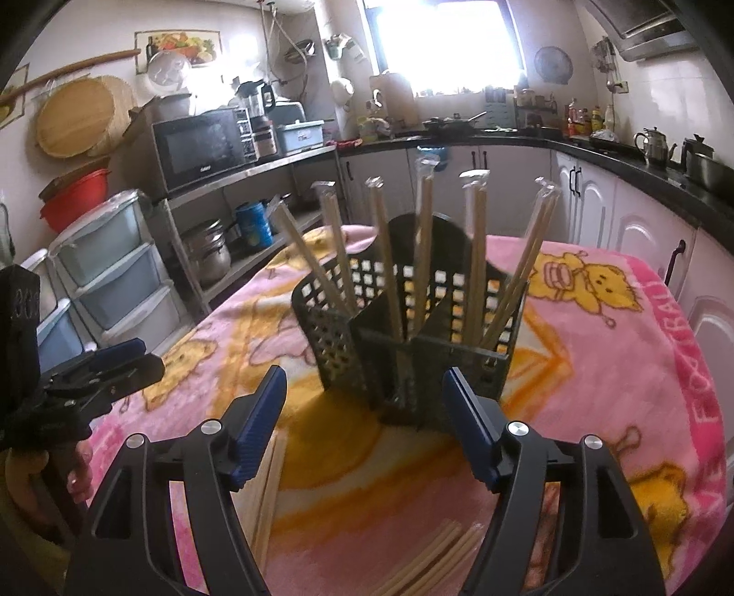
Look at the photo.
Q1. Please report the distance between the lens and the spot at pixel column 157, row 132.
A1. Depth: 0.60 metres.

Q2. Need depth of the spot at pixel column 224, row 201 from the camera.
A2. About 1.31 metres from the camera.

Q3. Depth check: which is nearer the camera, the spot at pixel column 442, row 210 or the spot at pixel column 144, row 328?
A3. The spot at pixel column 144, row 328 is in front.

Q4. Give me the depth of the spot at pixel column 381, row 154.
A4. I'd estimate 1.50 metres.

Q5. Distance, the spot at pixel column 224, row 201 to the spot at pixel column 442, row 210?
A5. Roughly 1.24 metres.

